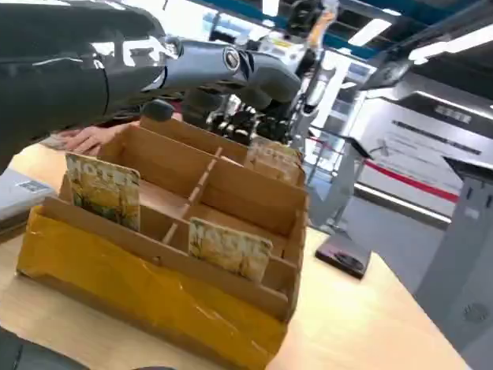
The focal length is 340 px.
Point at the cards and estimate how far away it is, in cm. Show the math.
Location: (104, 190)
Edges: (67, 180), (139, 201)
Apparent span = sqrt((139 - 67)^2 + (201 - 180)^2) = 75 px
Real span ≈ 5.4 cm
Distance from the camera = focal length * real span / apparent span = 340 * 5.4 / 75 = 24.5 cm
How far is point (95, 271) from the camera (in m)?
0.237
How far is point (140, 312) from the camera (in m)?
0.235
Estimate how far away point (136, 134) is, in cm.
33.2
